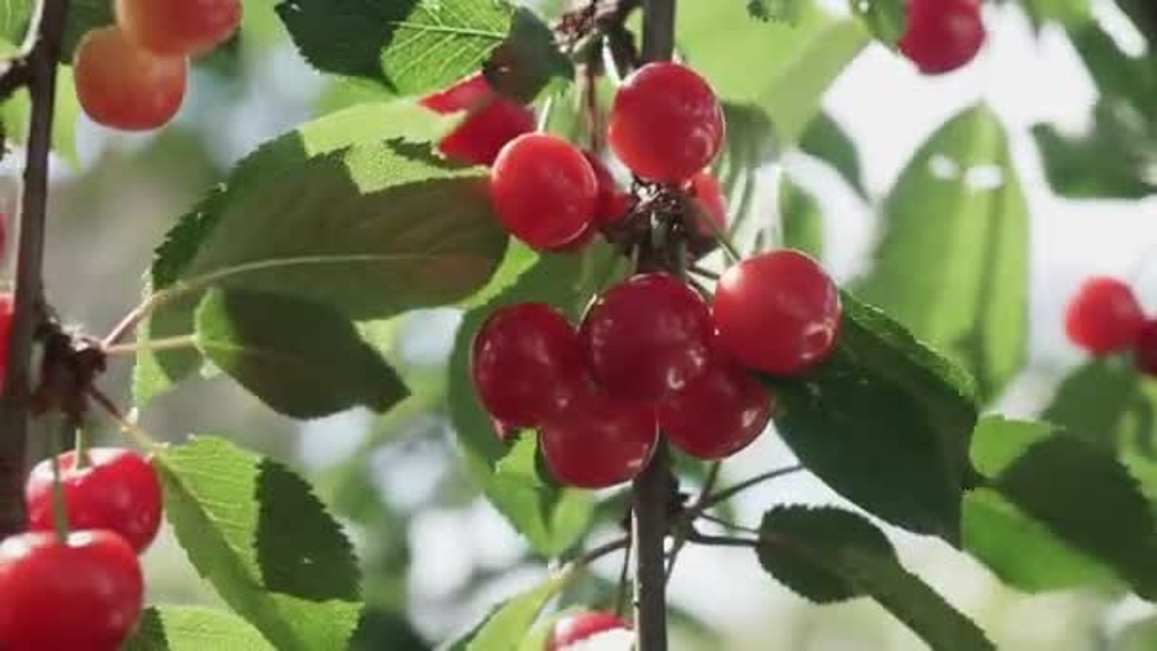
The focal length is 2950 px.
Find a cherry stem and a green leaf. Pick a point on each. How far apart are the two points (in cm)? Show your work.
Cherry stem: at (59, 484), depth: about 40.2 cm
Green leaf: at (328, 231), depth: about 43.5 cm
Offset across the image: about 4.9 cm
Depth offset = 43.5 - 40.2 = 3.3 cm
Distance = sqrt(offset across the image^2 + depth offset^2) = sqrt(4.9^2 + 3.3^2) = 5.9 cm
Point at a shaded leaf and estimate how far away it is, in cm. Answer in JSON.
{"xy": [958, 252], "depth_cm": 63.3}
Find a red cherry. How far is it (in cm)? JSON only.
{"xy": [99, 495], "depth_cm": 41.5}
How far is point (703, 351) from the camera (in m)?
0.437
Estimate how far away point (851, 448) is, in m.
0.446
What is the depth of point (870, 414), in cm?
44.7
